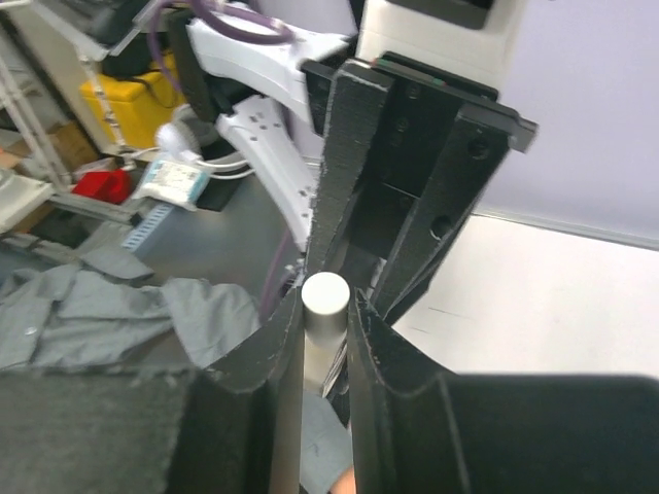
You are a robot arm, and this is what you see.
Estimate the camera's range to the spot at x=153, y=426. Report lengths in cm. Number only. 3
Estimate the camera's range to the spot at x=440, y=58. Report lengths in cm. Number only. 15
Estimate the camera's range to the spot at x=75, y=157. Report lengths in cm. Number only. 235
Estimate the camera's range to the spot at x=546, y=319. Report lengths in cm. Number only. 56
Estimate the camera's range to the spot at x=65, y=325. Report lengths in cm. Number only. 60
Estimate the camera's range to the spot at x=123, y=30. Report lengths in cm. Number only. 53
